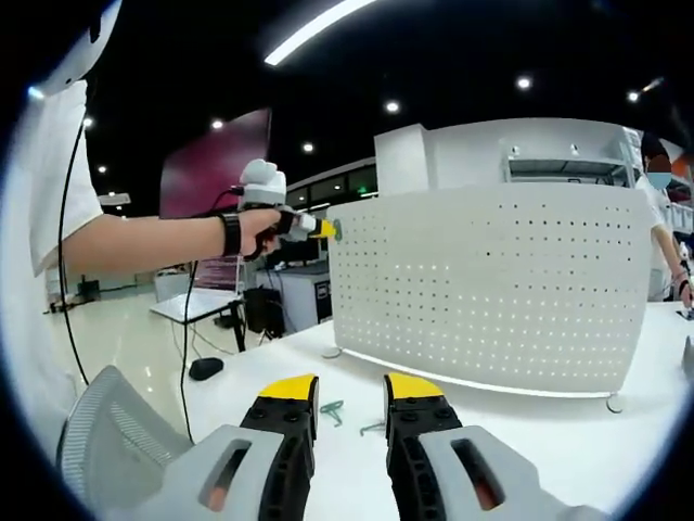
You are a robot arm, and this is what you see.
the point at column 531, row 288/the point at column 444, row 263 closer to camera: point at column 531, row 288
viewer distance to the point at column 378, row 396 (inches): 14.8
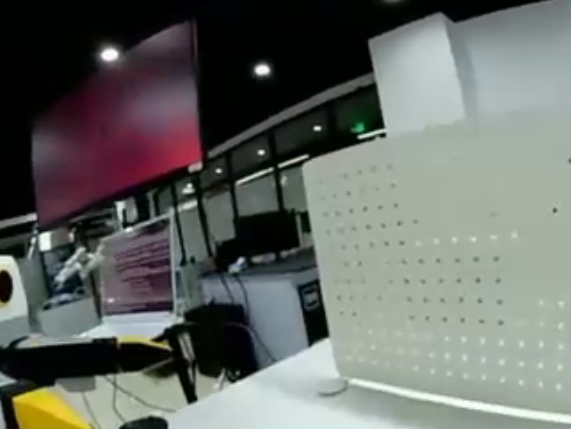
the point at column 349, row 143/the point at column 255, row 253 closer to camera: point at column 255, row 253
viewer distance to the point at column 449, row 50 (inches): 97.6
